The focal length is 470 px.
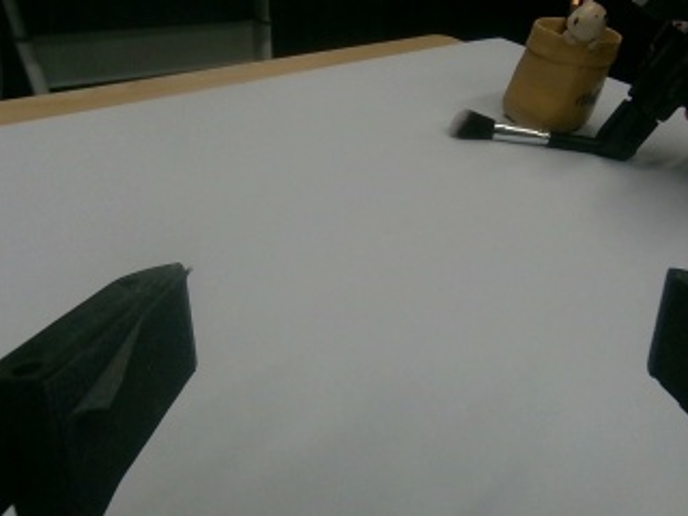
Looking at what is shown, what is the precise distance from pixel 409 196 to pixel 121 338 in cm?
25.5

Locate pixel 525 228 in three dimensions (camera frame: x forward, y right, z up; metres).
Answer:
(0.286, 0.115, 0.018)

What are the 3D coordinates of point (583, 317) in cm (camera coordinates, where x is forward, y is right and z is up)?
(23.0, 12.3, -3.0)

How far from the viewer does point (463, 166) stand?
0.343 metres

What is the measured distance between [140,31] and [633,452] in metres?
1.790

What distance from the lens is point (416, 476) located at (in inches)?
6.44

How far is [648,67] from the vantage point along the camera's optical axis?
34.0 centimetres

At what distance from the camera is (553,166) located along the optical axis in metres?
0.353

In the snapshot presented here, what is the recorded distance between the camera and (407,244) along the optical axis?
26.7cm

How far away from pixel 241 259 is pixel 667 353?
0.201 m

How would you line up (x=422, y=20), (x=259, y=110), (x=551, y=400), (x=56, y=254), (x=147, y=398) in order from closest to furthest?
(x=147, y=398), (x=551, y=400), (x=56, y=254), (x=259, y=110), (x=422, y=20)

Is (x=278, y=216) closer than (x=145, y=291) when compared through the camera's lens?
No

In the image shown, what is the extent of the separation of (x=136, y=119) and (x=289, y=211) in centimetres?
16.8

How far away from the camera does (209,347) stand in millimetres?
203

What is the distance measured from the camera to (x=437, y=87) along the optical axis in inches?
18.53

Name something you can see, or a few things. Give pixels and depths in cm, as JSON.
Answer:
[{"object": "brush", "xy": [519, 132], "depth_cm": 37.8}, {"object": "cup", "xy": [560, 74], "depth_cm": 36.1}]

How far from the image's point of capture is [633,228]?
0.295 meters

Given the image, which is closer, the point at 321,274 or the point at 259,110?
the point at 321,274
